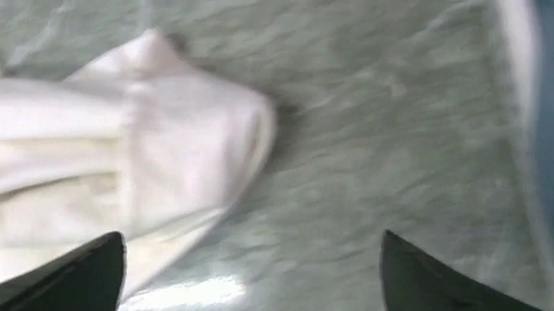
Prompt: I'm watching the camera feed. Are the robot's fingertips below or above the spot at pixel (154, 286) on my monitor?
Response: above

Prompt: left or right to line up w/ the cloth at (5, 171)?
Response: left

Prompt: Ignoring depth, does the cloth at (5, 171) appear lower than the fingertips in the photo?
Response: no

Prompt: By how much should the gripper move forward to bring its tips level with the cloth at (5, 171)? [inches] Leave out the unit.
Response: 3.4

